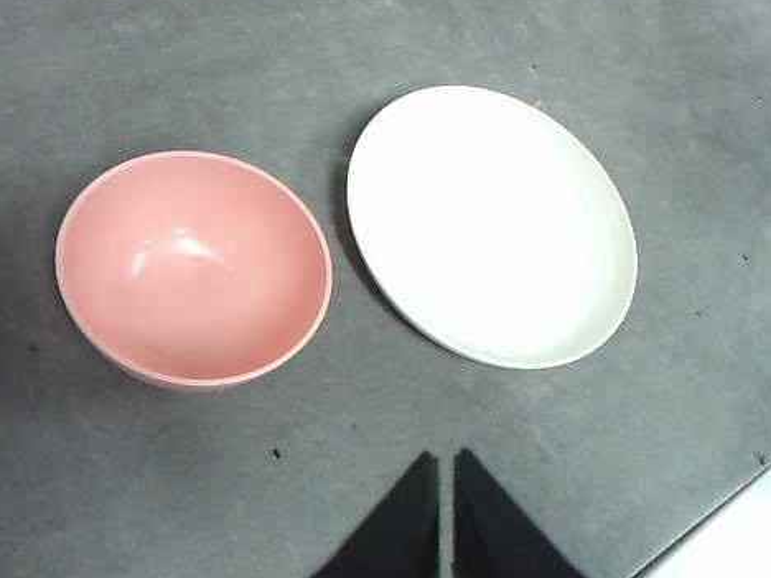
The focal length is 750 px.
Horizontally, the white plate located at (491, 226) is offset from the gripper to the right.
The side-to-side move that centers the gripper on the bowl located at (195, 267) is one hundred thirty-five millimetres to the left.
